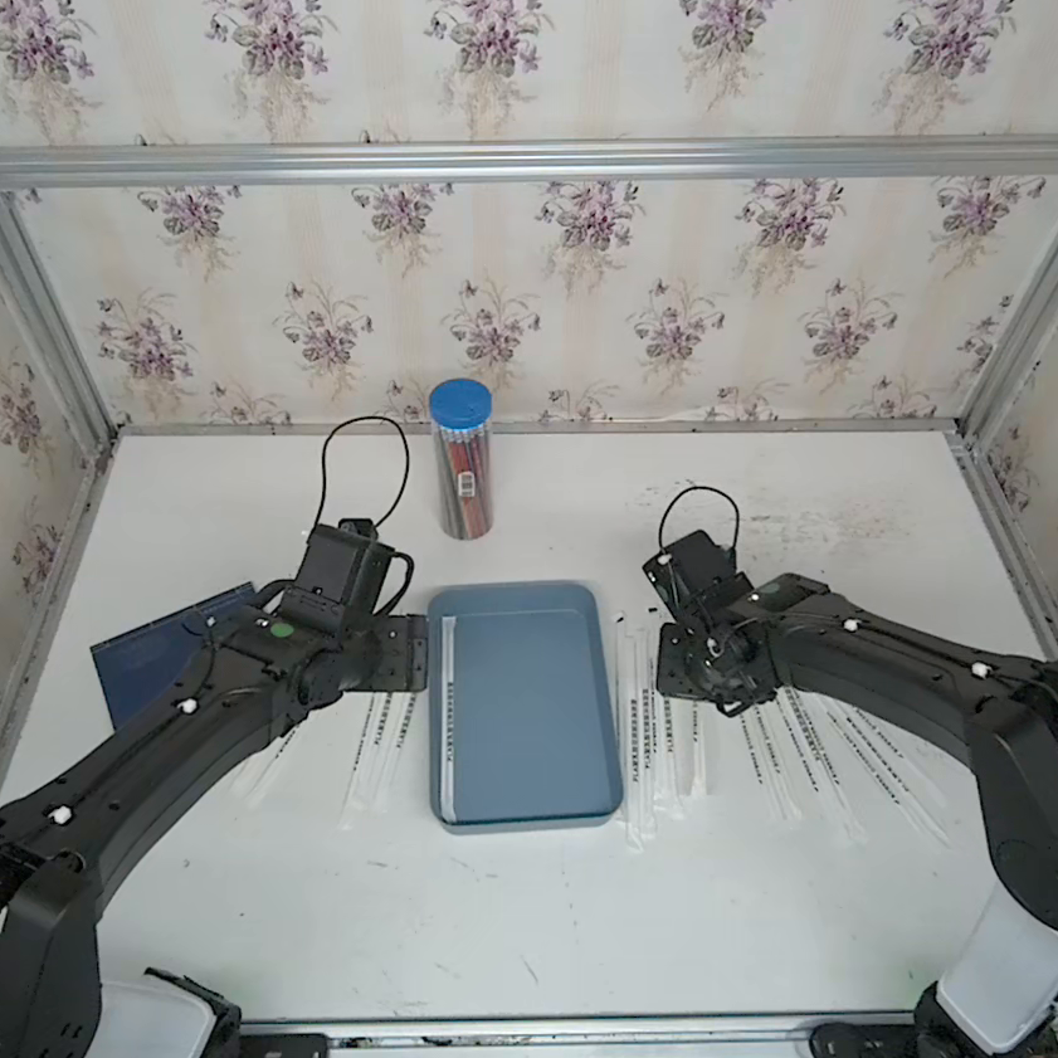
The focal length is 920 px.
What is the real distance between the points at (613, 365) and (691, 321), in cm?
11.5
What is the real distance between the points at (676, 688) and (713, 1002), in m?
0.265
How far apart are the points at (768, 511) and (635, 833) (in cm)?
46.0
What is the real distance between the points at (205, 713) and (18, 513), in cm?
69.9
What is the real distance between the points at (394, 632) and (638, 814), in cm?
31.7
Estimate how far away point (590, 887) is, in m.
0.858
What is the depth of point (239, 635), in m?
0.608
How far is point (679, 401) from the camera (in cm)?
126.0
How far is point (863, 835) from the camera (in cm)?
88.8
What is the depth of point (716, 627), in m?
0.700
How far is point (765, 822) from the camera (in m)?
0.894
